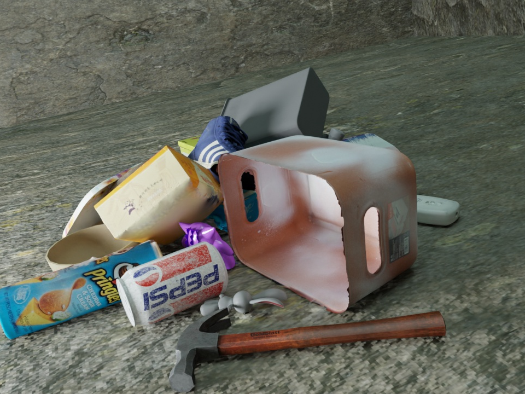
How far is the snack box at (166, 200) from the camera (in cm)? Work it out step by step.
Opposite edges: (115, 238), (202, 166)
True span ≈ 18.1 cm
Apparent span = √((202 - 115)² + (238 - 166)²) = 113 px
Focal length ≈ 500 px
Depth = focal length × true span / apparent span = 500 × 18.1 / 113 = 80.1 cm
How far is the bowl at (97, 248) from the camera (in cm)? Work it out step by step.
Opposite edges: (51, 269), (136, 243)
True span ≈ 14.9 cm
Apparent span = √((136 - 51)² + (269 - 243)²) = 89 px
Depth = focal length × true span / apparent span = 500 × 14.9 / 89 = 83.7 cm
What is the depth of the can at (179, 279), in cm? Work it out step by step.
Opposite edges: (122, 304), (225, 265)
True span ≈ 15.0 cm
Apparent span = √((225 - 122)² + (304 - 265)²) = 110 px
Depth = focal length × true span / apparent span = 500 × 15.0 / 110 = 68.2 cm
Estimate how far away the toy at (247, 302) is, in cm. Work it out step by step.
Opposite edges: (201, 305), (286, 298)
True span ≈ 11.2 cm
Apparent span = √((286 - 201)² + (305 - 298)²) = 85 px
Depth = focal length × true span / apparent span = 500 × 11.2 / 85 = 65.9 cm
